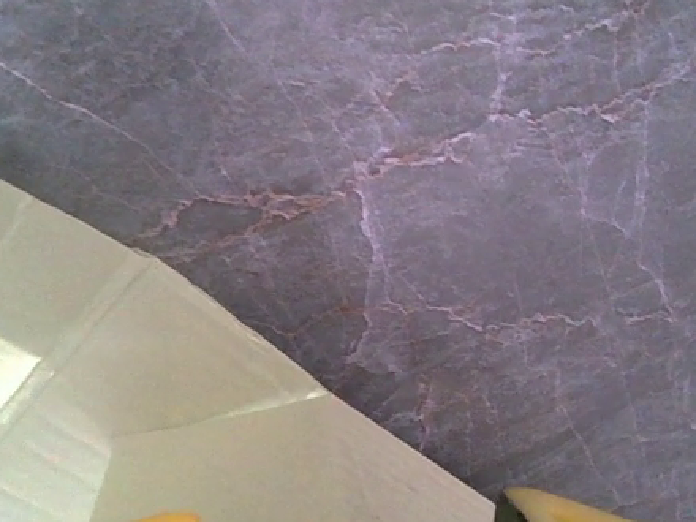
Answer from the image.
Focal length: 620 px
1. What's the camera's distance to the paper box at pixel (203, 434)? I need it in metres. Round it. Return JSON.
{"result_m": 0.12}
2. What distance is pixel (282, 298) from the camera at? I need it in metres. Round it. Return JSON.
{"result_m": 0.13}
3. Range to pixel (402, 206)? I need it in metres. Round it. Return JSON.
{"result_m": 0.13}
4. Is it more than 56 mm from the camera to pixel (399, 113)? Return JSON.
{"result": true}
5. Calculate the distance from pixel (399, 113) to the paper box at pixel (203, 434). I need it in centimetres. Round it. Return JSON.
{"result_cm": 8}
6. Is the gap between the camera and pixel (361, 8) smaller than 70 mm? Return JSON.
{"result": false}
